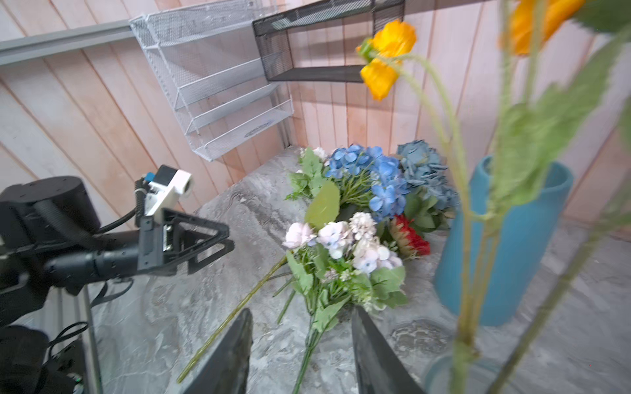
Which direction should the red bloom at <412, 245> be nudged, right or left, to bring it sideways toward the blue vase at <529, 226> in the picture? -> right
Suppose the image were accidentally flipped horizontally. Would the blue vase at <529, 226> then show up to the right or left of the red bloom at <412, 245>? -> left
